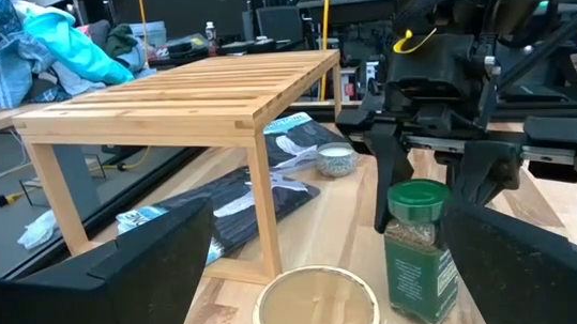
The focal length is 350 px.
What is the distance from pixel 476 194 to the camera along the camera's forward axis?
236 millimetres

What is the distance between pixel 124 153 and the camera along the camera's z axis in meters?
2.790

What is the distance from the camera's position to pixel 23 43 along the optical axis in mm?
1028

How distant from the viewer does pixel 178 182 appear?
1.842 feet

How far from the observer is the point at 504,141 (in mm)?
235

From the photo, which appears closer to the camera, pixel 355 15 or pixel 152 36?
pixel 355 15

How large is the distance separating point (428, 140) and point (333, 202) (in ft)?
0.659

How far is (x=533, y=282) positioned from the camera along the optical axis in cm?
7.0

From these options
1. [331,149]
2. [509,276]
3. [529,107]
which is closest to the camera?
[509,276]

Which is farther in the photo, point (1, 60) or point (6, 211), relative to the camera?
point (6, 211)

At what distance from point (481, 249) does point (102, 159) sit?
9.940 ft

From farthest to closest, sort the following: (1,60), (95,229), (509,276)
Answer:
(1,60)
(95,229)
(509,276)

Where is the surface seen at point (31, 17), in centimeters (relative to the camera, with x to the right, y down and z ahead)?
(-81.4, -45.9, 109.5)

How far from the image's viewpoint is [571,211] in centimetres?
38.5

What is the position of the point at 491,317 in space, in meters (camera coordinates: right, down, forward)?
(0.050, 0.038, 0.084)

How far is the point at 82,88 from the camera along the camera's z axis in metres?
1.164

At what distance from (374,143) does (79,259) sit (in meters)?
0.250

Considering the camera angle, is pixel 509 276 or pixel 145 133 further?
pixel 145 133

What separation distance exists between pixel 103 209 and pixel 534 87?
83.6cm

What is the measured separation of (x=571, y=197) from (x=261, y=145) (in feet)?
1.279

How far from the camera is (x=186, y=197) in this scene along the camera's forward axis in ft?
1.516

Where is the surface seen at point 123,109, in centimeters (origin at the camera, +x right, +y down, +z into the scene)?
(-15.2, -4.9, 32.0)

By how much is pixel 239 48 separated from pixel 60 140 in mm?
1760
